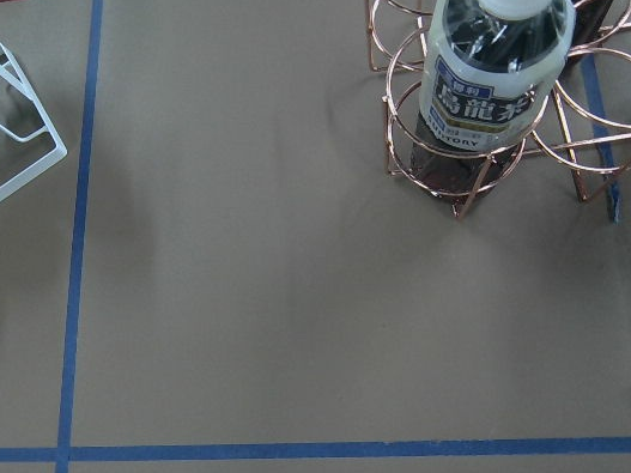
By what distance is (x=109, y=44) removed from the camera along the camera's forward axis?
19.37 inches

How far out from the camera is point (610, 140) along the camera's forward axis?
0.407 m

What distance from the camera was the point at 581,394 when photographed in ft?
1.188

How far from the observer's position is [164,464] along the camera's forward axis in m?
0.386

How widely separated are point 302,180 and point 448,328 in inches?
6.10

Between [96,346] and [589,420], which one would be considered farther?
[96,346]

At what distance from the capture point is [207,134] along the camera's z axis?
1.489ft

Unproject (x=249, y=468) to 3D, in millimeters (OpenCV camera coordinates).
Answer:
(-45, 160, 377)

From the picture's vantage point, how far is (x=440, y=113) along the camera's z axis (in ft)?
0.943

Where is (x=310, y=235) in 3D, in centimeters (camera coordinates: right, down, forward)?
(-0.4, -0.1, 41.8)

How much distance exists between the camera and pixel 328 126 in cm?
44.1

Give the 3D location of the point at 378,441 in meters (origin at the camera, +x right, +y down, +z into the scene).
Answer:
(0.043, 0.138, 0.371)

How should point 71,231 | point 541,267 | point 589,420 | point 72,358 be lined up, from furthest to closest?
point 71,231
point 72,358
point 541,267
point 589,420

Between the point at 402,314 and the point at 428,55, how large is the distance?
19.0 cm

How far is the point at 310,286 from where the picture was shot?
407 mm

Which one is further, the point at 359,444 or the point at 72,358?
the point at 72,358

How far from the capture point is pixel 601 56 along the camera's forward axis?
425 millimetres

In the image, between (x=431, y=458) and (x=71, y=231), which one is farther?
(x=71, y=231)

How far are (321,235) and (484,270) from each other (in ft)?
0.391

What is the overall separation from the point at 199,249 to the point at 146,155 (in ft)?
0.313

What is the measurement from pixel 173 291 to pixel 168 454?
0.117m

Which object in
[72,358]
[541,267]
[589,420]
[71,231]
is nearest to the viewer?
[589,420]

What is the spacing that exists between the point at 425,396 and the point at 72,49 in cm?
41.7
